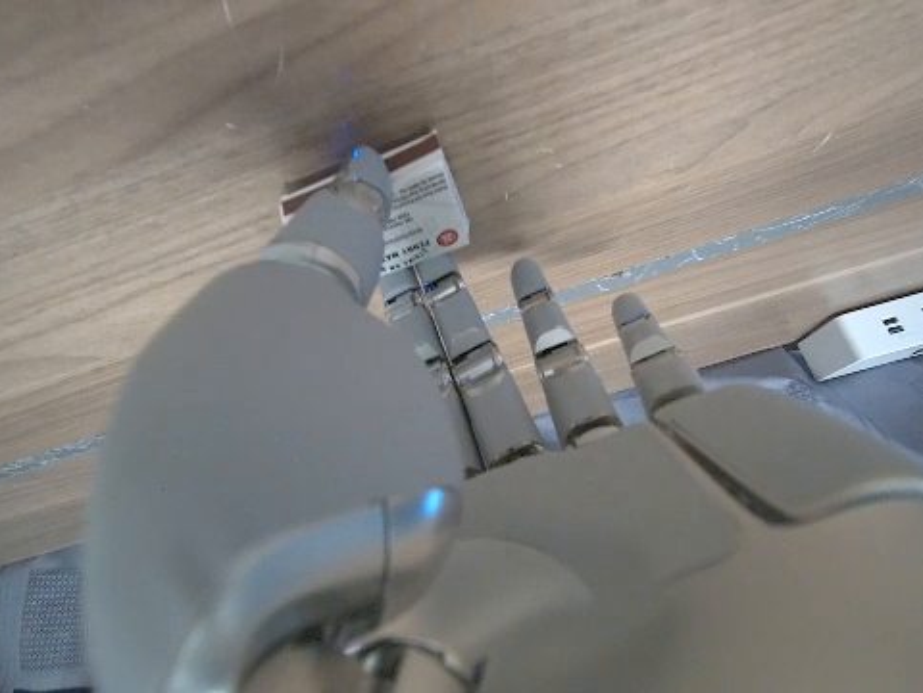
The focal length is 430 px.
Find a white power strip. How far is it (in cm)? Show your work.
Position in the image: (916, 322)
Opposite edges: (898, 297), (914, 354)
Span in pixels = sqrt((914 - 898)^2 + (354 - 297)^2) = 59 px
True span: about 5.2 cm
Distance from the camera = focal length * true span / span in pixels = 430 * 5.2 / 59 = 37.9 cm
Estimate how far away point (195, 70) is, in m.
0.103
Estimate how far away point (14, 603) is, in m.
0.544
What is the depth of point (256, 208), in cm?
14.4
